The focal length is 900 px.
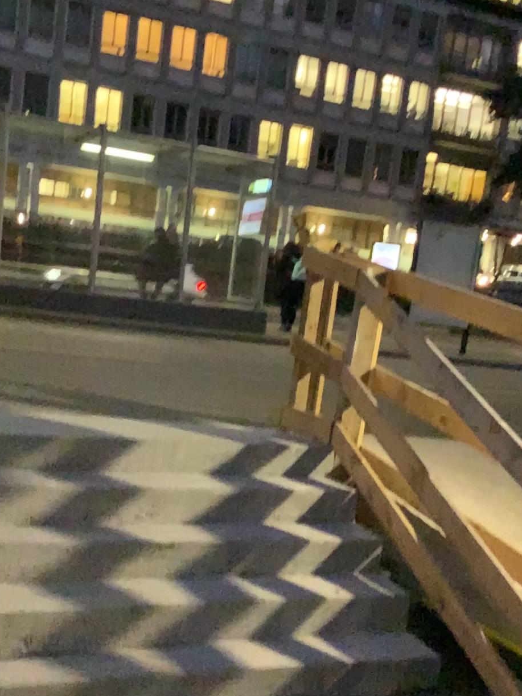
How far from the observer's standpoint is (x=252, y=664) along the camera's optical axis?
3506 mm

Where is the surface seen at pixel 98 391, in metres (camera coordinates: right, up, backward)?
(-0.86, -0.23, -4.82)

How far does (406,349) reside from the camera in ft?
13.9

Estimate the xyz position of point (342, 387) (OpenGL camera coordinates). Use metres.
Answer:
(0.43, -0.21, -4.75)

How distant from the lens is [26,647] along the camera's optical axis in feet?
10.8

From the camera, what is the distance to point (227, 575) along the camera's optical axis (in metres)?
3.91

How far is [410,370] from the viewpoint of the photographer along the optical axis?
4.17 metres

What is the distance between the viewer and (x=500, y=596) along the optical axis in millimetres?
3625

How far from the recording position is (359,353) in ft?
15.5

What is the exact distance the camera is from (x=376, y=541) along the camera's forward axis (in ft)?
14.5

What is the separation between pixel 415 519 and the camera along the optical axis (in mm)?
4233

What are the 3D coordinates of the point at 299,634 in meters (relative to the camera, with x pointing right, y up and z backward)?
(0.16, -1.20, -3.71)
